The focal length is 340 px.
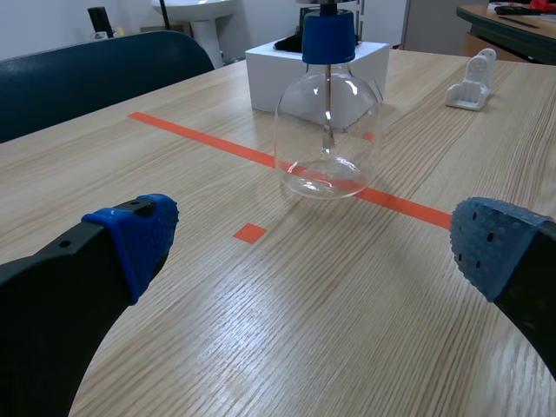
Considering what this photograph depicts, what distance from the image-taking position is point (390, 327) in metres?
0.199

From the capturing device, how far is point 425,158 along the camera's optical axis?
35.7cm

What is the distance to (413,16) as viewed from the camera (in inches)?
93.25

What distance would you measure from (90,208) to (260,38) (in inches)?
97.98

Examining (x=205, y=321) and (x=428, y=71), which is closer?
(x=205, y=321)

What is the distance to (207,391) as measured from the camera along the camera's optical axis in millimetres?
174

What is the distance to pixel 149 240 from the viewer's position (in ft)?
0.319

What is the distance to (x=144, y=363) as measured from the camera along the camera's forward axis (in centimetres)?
18.8

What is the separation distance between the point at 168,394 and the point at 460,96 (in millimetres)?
495

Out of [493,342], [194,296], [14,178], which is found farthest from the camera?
[14,178]

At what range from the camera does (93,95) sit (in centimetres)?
56.9

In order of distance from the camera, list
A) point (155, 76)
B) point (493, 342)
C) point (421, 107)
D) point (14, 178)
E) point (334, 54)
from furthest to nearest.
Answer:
point (155, 76) → point (421, 107) → point (14, 178) → point (334, 54) → point (493, 342)

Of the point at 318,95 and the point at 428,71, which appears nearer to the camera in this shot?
the point at 318,95

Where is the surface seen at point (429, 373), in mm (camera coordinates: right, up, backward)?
(77, -83, -176)

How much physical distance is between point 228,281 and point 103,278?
0.509 feet

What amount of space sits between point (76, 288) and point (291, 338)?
145mm

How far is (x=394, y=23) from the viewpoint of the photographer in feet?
7.874

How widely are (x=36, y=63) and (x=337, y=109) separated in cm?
51.3

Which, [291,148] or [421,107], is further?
[421,107]

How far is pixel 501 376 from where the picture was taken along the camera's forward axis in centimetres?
17.3

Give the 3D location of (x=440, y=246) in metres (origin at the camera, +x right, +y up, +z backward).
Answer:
(0.118, -0.023, -0.251)

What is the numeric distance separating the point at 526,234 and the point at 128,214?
9.8cm

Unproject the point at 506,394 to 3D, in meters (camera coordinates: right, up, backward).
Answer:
(0.111, -0.088, -0.166)
